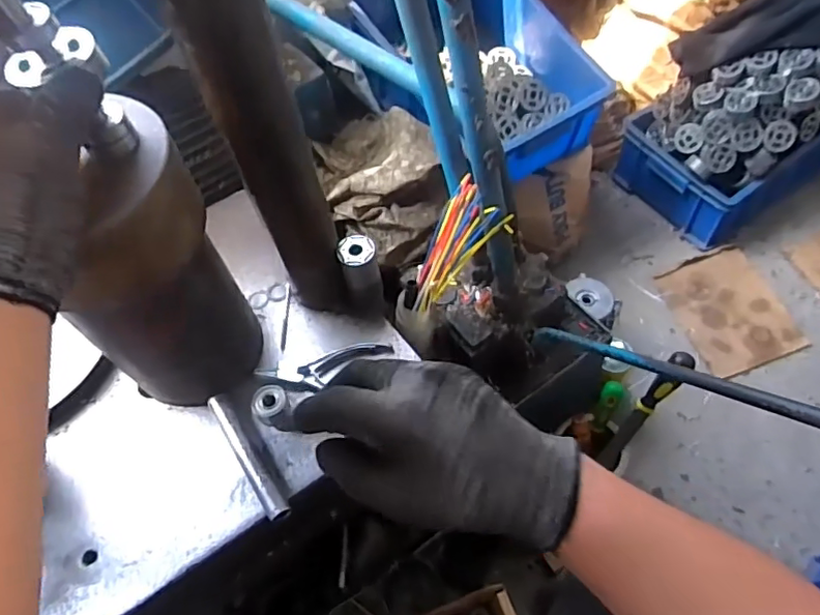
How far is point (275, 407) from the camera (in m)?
0.526
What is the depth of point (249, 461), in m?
0.531
